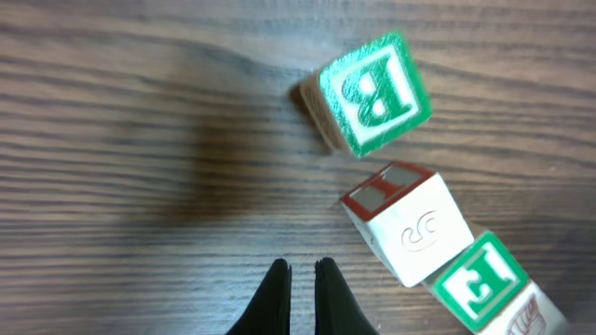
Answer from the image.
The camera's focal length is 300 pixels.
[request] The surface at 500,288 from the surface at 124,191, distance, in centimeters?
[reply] 14.4
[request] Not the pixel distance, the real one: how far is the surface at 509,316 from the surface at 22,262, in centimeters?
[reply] 18.3
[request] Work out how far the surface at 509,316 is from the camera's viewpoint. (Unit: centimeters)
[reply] 11.4
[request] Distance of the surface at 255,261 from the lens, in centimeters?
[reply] 12.5
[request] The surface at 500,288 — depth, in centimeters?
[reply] 11.1
